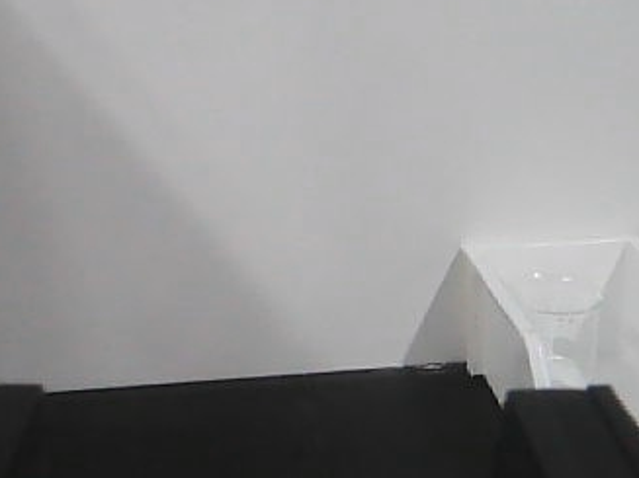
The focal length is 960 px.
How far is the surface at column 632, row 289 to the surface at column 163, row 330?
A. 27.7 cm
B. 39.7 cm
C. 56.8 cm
B
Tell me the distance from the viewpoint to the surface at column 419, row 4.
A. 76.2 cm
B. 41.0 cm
A
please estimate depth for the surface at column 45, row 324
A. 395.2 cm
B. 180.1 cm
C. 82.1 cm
C
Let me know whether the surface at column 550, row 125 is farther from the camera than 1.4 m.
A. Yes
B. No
B
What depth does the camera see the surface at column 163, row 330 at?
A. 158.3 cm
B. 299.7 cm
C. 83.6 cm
C
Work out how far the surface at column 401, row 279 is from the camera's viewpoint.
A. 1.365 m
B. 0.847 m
B
